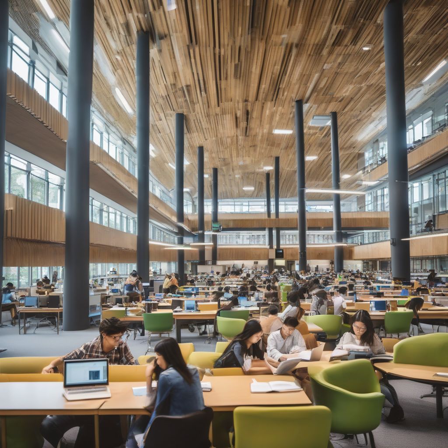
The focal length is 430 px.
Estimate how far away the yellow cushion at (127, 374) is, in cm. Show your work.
Edges: (108, 373), (145, 373)
Actual size ≈ 32.0 cm
Apparent size = 145 − 108 = 37 px
Depth = focal length × actual size ÷ apparent size = 430 × 32.0 ÷ 37 = 371.9 cm
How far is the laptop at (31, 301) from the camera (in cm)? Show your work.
Edges: (24, 302), (38, 302)
Actual size ≈ 35.7 cm
Apparent size = 38 − 24 = 14 px
Depth = focal length × actual size ÷ apparent size = 430 × 35.7 ÷ 14 = 1096.5 cm
